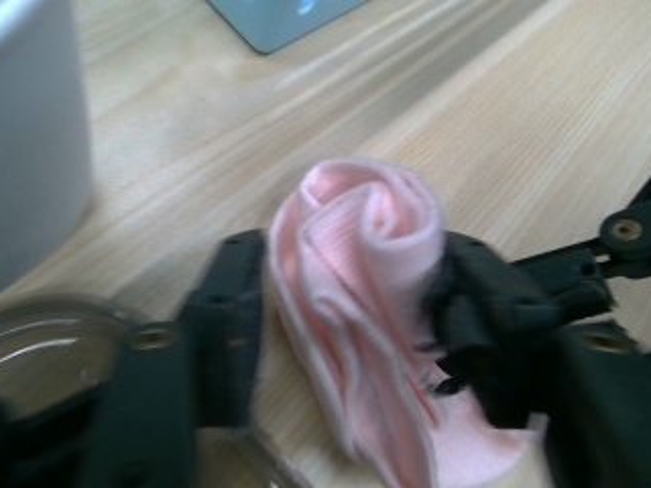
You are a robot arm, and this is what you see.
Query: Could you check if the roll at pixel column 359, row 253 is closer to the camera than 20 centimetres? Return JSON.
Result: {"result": true}
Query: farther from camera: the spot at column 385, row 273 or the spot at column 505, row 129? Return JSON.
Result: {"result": "spot at column 505, row 129"}
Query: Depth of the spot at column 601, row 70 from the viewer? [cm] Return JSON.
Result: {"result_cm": 22.6}
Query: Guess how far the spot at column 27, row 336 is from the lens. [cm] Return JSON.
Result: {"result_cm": 10.1}
